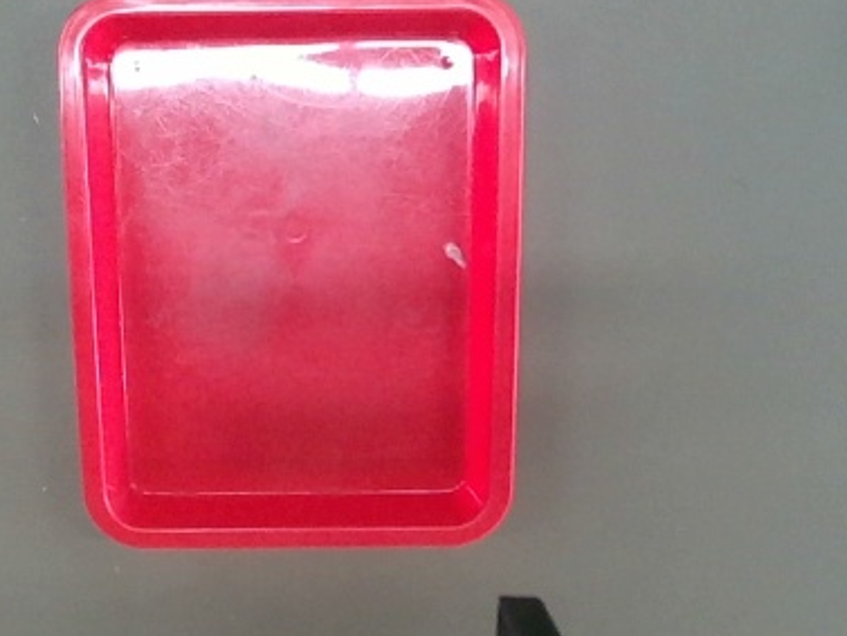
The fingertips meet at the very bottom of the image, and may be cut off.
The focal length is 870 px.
Q1. What's the end-effector-frame vertical offset between the gripper's line and the red tray at (295,160)?
1. down 10 cm 2. up 10 cm
A1. 2. up 10 cm

Q2. How far should I advance the hand so its fingertips are level with the red tray at (295,160)?
1. 20 cm 2. 38 cm
A2. 2. 38 cm

